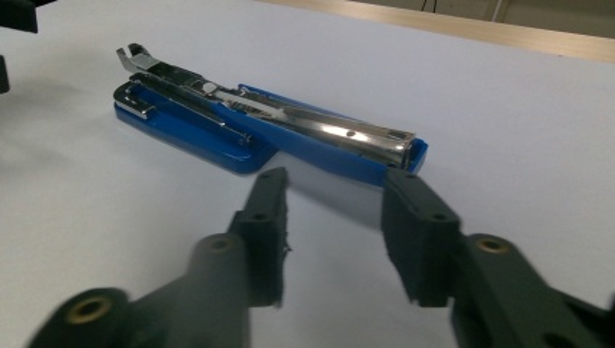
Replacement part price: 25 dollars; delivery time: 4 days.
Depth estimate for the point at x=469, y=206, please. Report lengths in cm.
15.3 centimetres
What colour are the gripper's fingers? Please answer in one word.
Black
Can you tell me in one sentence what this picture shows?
A blue and silver stapler, opened out, lies on a white surface in front of a robot gripper's two fingers.
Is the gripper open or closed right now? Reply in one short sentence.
The gripper is open.
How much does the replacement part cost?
25 dollars
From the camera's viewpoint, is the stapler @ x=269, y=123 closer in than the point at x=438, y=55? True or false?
true
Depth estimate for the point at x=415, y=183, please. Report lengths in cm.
8.8 centimetres
